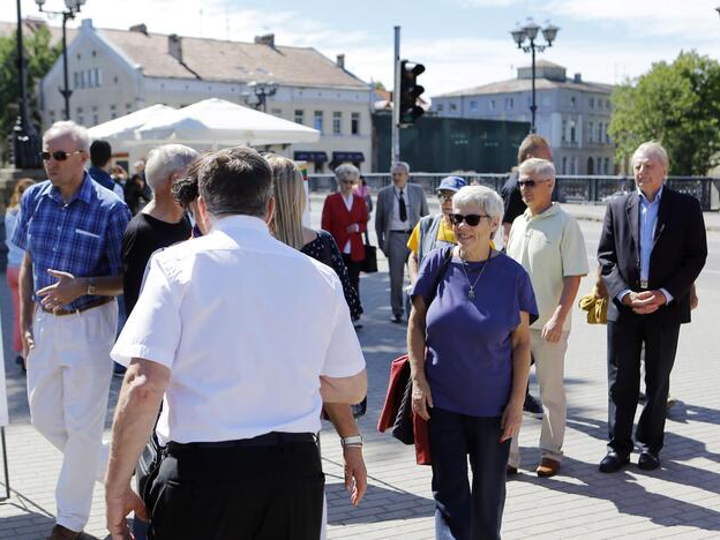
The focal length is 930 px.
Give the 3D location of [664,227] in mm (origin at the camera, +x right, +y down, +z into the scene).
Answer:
(1869, -259, 5707)

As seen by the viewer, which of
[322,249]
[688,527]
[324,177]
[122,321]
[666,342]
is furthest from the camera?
[324,177]

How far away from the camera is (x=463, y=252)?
4232 mm

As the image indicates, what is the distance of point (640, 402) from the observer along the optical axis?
746 cm

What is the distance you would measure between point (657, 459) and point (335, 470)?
2.05 m

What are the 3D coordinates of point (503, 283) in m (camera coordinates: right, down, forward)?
(0.64, 0.06, 4.13)

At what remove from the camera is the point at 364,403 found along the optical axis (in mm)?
4066

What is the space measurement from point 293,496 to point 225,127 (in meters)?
8.86

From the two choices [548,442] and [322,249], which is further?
[548,442]

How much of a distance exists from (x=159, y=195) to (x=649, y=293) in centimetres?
303

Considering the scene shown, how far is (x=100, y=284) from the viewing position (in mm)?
4602

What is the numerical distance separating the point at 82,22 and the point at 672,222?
3024 inches

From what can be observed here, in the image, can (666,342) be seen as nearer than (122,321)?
Yes

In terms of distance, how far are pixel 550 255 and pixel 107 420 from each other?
3.69 m

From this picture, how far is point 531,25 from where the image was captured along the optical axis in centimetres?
3268

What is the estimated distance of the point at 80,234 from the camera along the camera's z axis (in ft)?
15.4

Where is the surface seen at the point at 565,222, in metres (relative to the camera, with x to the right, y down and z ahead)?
(1.27, -0.30, 5.75)

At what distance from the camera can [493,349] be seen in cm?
409

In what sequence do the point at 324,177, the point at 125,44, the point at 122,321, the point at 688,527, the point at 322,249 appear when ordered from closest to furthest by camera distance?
the point at 322,249 → the point at 688,527 → the point at 122,321 → the point at 324,177 → the point at 125,44

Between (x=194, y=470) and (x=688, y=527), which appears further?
(x=688, y=527)

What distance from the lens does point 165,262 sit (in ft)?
8.11

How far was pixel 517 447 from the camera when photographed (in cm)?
571

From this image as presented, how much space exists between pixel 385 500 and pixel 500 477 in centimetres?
137
